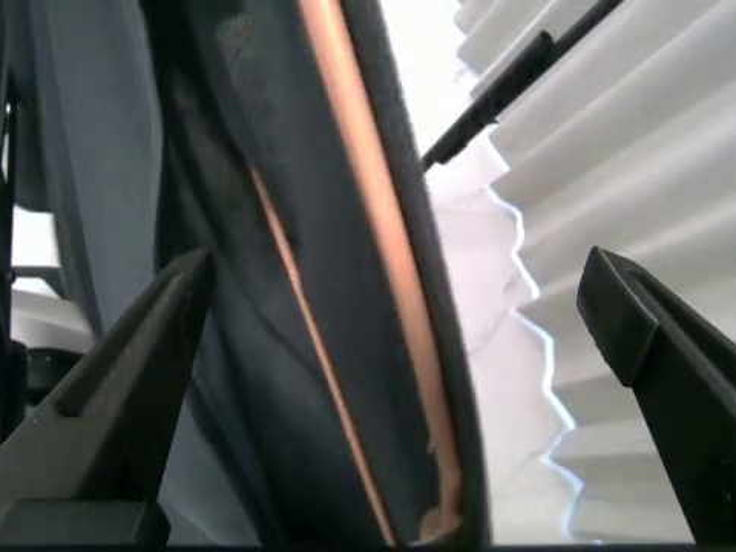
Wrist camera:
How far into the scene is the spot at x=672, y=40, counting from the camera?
Approximately 112.7 cm.
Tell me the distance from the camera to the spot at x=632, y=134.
123.5 cm.
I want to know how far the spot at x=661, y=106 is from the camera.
Roughly 116.8 cm.
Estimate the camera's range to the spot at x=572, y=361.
Around 135.1 cm.
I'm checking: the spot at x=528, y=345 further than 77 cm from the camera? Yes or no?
yes
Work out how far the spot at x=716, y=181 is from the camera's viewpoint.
About 104.5 cm.
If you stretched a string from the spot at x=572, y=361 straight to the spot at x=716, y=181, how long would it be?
Approximately 55.6 cm.
